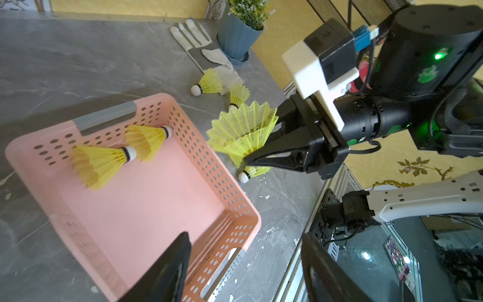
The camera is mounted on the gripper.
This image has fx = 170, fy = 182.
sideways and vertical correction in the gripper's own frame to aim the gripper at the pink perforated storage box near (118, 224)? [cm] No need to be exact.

Go 20 cm to the left and 14 cm down.

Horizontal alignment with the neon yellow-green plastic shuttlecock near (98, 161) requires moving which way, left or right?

Going by the photo, left.

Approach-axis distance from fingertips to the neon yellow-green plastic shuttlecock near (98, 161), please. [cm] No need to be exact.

About 14 cm along the axis.

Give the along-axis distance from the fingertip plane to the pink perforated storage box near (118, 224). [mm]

Around 123 mm to go.

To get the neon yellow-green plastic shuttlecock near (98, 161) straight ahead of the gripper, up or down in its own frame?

Go down.

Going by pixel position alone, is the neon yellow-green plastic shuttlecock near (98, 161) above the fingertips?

Yes.

